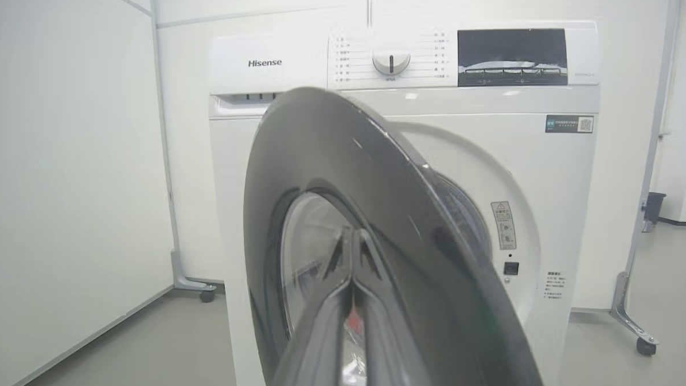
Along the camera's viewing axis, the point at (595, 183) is 89.5 cm out.
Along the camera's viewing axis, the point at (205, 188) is 110.0 cm out.
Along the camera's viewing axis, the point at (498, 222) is 42.9 cm out.
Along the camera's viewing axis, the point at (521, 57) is 37.5 cm out.
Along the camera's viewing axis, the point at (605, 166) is 88.0 cm out.
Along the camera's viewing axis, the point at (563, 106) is 36.8 cm out.
